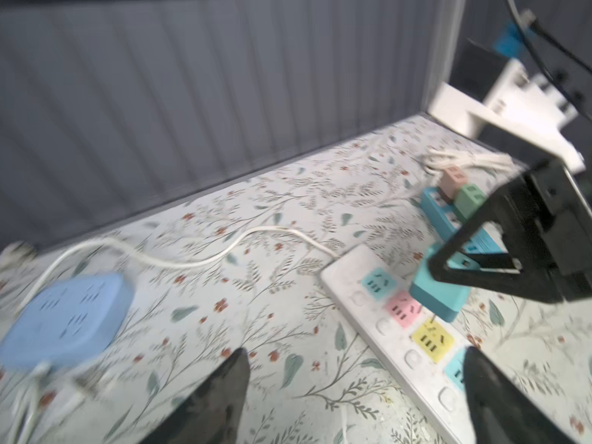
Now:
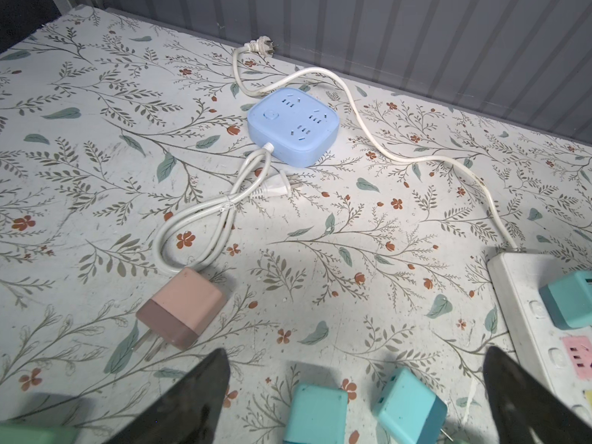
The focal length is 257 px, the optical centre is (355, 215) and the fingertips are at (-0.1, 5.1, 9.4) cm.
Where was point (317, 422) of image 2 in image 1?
out of view
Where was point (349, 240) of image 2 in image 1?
[180, 383]
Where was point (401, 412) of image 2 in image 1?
out of view
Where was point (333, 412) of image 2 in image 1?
out of view
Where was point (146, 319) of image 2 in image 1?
out of view
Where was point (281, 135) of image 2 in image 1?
[49, 345]
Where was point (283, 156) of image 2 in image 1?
[67, 362]
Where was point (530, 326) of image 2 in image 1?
[357, 317]
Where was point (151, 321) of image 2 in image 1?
out of view
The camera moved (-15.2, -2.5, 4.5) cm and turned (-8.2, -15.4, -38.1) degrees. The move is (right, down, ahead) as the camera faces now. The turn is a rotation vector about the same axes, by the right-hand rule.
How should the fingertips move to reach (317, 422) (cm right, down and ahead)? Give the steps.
Same point in image 1: out of view, so can't triangulate
Depth by eye ≈ 18.0 cm
Right of the camera ≈ -2.7 cm
Down from the camera ≈ 13.6 cm
Offset = (right, down, depth) − fingertips = (-2.7, 13.6, 18.0) − (-0.1, 5.1, 9.4) = (-2.6, 8.5, 8.6) cm
Between the fingers? no
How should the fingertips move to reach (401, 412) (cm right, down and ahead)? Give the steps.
Same point in image 1: out of view, so can't triangulate
Depth by eye ≈ 19.4 cm
Right of the camera ≈ 3.4 cm
Down from the camera ≈ 13.9 cm
Offset = (right, down, depth) − fingertips = (3.4, 13.9, 19.4) − (-0.1, 5.1, 9.4) = (3.5, 8.8, 10.0) cm
Between the fingers? no
